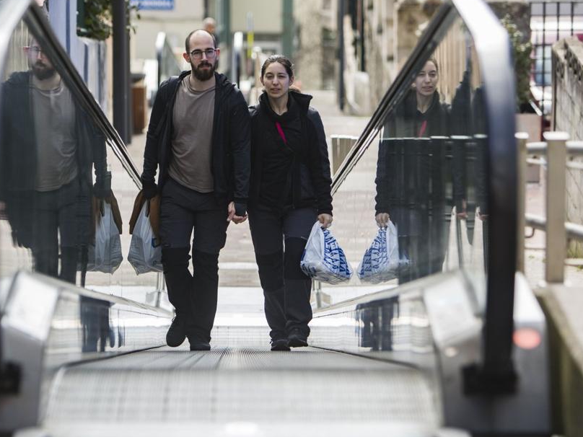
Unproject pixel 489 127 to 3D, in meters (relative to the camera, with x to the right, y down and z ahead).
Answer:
(0.61, -0.28, 8.24)

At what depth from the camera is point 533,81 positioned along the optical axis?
40957 millimetres

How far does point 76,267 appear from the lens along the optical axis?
12269mm

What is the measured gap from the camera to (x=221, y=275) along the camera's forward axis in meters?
23.8

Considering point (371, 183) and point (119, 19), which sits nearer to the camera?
point (371, 183)

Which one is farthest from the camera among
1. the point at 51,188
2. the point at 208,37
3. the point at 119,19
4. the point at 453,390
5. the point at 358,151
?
the point at 119,19

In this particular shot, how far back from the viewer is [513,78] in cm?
845

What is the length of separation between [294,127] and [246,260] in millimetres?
11007

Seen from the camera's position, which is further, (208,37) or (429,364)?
(208,37)

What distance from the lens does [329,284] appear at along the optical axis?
16.5m

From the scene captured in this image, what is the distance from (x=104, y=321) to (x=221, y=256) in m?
13.3

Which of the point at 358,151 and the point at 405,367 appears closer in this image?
the point at 405,367

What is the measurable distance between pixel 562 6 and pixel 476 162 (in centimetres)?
3354

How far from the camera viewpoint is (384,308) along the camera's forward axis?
1193 cm

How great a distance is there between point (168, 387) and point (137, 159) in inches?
1024

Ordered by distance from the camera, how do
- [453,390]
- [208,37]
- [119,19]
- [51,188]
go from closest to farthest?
[453,390], [51,188], [208,37], [119,19]

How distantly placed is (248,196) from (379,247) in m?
0.78

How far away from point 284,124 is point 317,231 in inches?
24.1

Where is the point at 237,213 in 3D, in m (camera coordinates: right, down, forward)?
(-0.28, -0.02, 13.81)

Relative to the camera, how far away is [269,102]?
46.9 ft

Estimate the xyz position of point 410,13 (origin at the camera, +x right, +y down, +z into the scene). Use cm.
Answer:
(190, -329, 4276)

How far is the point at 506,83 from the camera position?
27.4 ft

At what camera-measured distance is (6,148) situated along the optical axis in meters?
9.06
